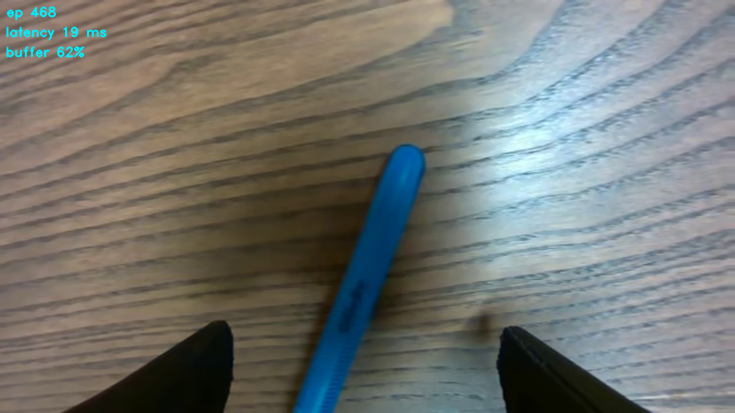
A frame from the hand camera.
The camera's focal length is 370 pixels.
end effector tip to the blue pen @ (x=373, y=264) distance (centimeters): 2
